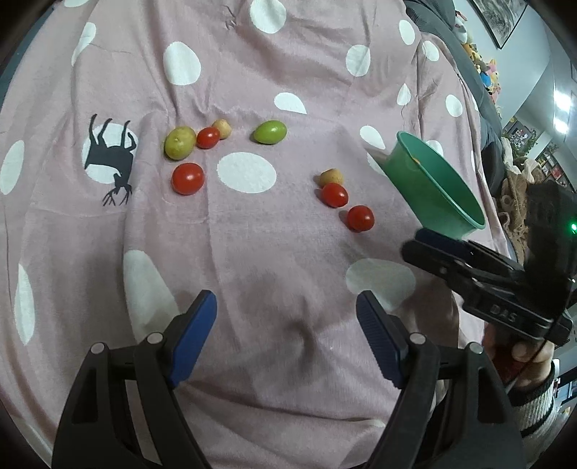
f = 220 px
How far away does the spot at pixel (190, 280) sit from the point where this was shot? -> 145 millimetres.
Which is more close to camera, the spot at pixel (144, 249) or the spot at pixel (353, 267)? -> The spot at pixel (144, 249).
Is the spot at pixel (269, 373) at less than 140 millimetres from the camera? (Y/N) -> Y.
